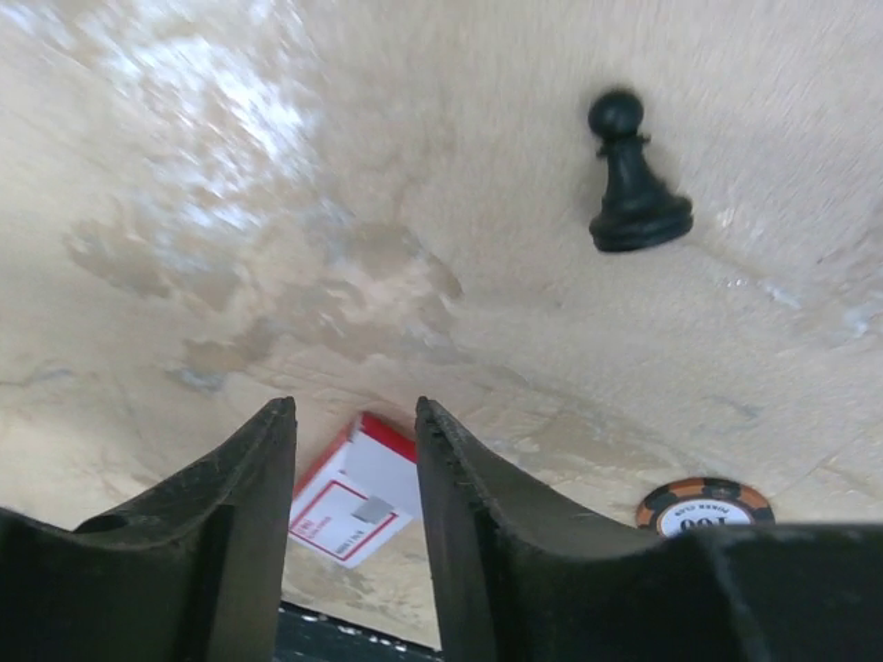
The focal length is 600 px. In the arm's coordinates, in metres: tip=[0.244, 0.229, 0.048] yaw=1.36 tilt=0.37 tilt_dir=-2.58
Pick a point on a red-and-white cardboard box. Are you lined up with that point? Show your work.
Red-and-white cardboard box: at (358, 490)
Spot straight below the gripper: (390, 349)
Error right in the image: about -0.008 m
Error up in the image: about -0.054 m
Image right, in the arm's axes = (cos(yaw), sin(yaw)) = (cos(1.36), sin(1.36)) = (0.209, 0.978)
Image up, in the arm's axes = (-sin(yaw), cos(yaw)) = (-0.978, 0.209)
Move = error right * image right + error up * image up = -0.008 * (0.209, 0.978) + (-0.054) * (-0.978, 0.209) = (0.051, -0.019) m
Goal = tip + move = (0.244, 0.229) + (0.051, -0.019) = (0.295, 0.210) m
Length of the move = sqrt(0.051^2 + (-0.019)^2) = 0.054 m
Lined up (within 0.02 m)? 0.054 >= 0.02, so no
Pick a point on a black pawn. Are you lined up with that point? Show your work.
Black pawn: at (646, 214)
Spot straight below the gripper: (390, 349)
Error right in the image: about 0.057 m
Error up in the image: about 0.057 m
Image right, in the arm's axes = (cos(yaw), sin(yaw)) = (cos(1.36), sin(1.36)) = (0.209, 0.978)
Image up, in the arm's axes = (-sin(yaw), cos(yaw)) = (-0.978, 0.209)
Move = error right * image right + error up * image up = 0.057 * (0.209, 0.978) + 0.057 * (-0.978, 0.209) = (-0.044, 0.068) m
Goal = tip + move = (0.244, 0.229) + (-0.044, 0.068) = (0.200, 0.297) m
Length of the move = sqrt((-0.044)^2 + 0.068^2) = 0.081 m
Lined up (within 0.02 m)? 0.081 >= 0.02, so no
